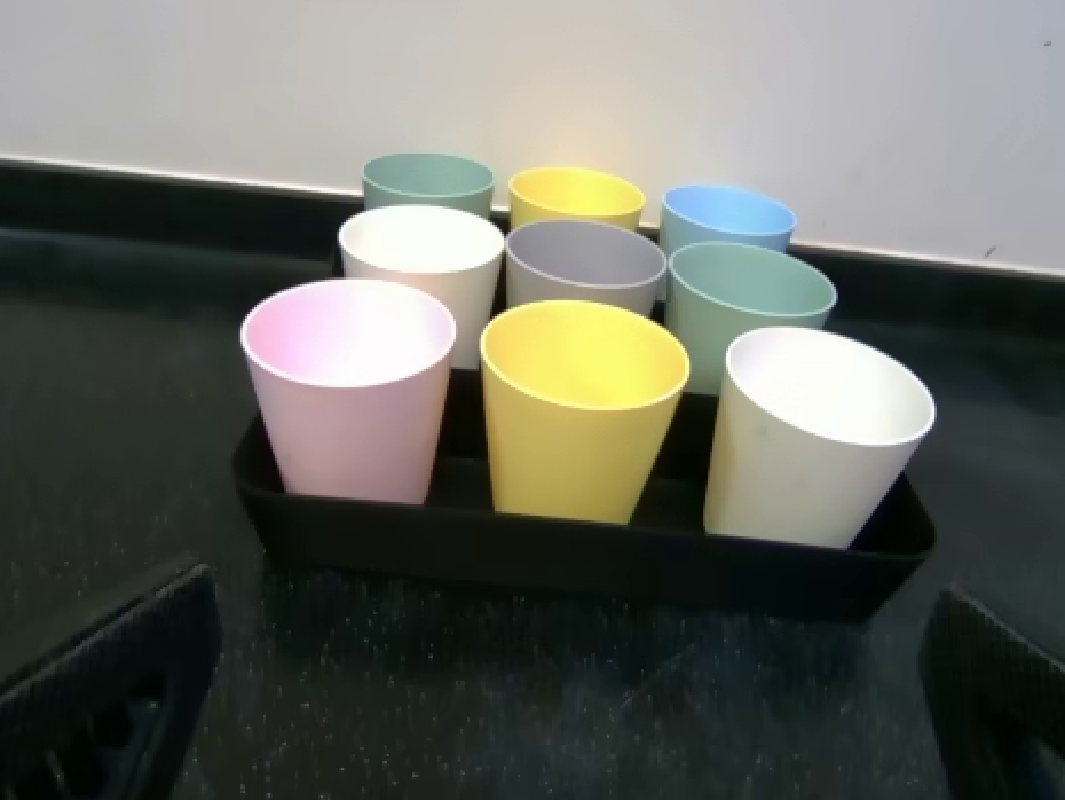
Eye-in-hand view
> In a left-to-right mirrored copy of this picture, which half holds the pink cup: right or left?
Right
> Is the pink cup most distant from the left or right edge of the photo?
Right
